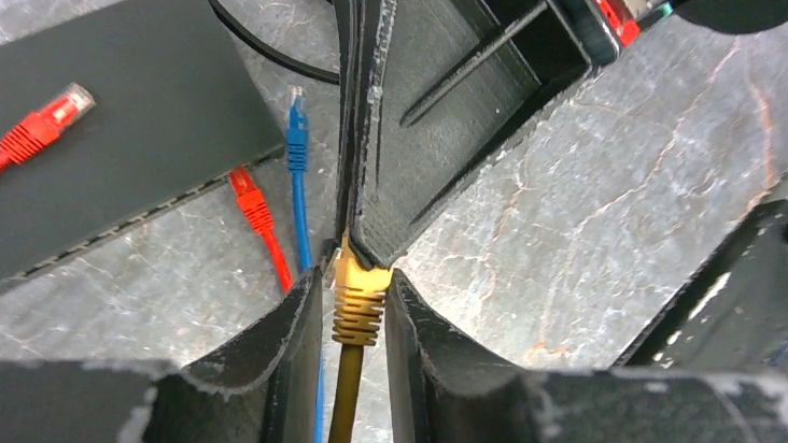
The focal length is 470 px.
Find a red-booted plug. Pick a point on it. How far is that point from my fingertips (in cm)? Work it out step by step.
Where the fingertips would meet: pixel (354, 280), depth ≈ 14.9 cm
Red-booted plug: pixel (31, 137), depth ≈ 20.1 cm
Forward = object depth - fingertip depth = 20.1 - 14.9 = 5.2 cm
Right of the fingertips ≈ -14.1 cm
Down from the fingertips ≈ -5.6 cm
Distance = √(forward² + right² + down²) = √(5.2² + (-14.1)² + (-5.6)²) = 16.0 cm
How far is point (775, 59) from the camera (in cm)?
34.0
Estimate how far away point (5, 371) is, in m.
0.034
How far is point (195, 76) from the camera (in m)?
0.229
